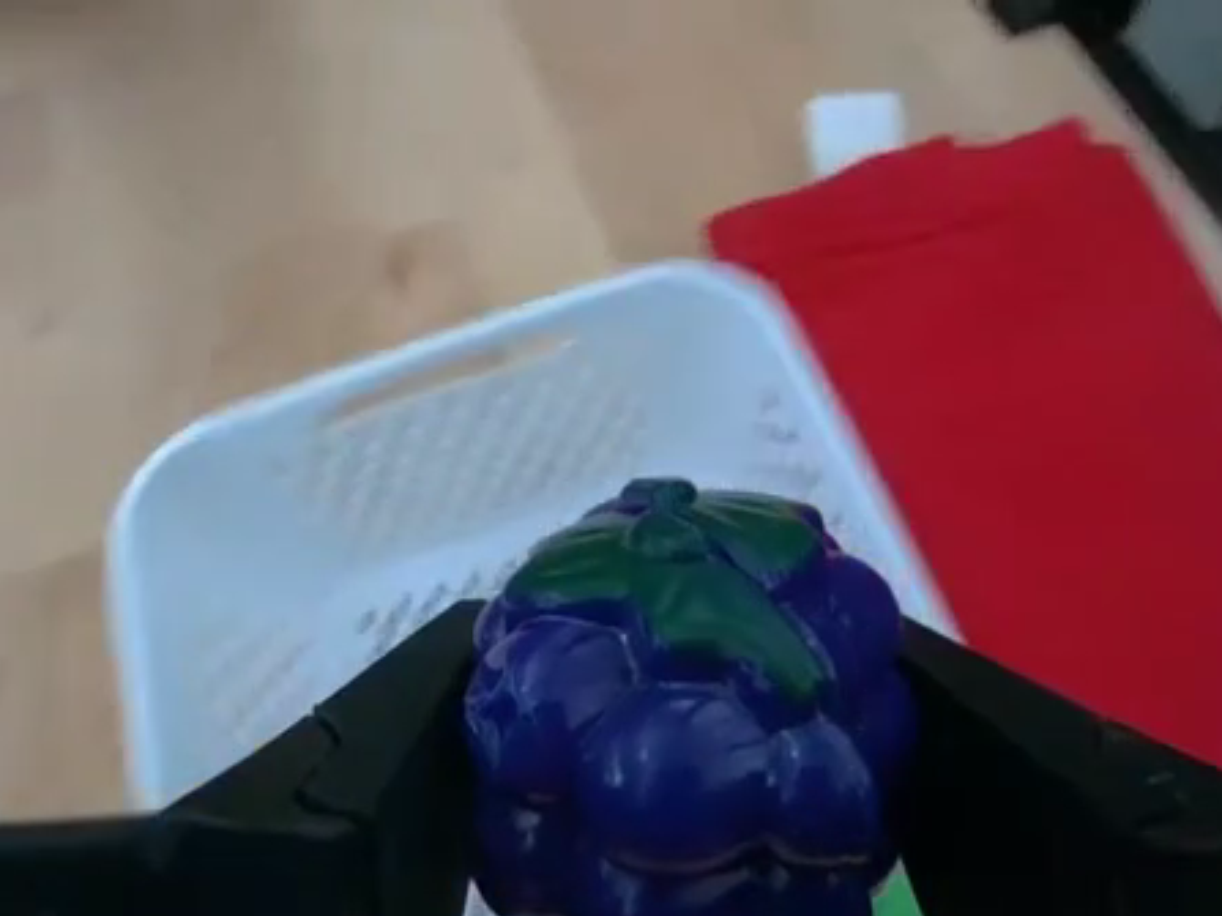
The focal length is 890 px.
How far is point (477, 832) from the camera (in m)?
0.080
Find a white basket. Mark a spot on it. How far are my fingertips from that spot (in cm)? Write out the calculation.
Where the fingertips would meet: pixel (693, 656), depth ≈ 11.0 cm
White basket: pixel (345, 504), depth ≈ 22.6 cm
Forward = object depth - fingertip depth = 22.6 - 11.0 = 11.6 cm
Right of the fingertips ≈ -7.8 cm
Down from the fingertips ≈ -1.8 cm
Distance = sqrt(forward^2 + right^2 + down^2) = sqrt(11.6^2 + (-7.8)^2 + (-1.8)^2) = 14.1 cm
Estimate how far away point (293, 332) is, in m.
0.301
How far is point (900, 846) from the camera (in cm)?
8.9
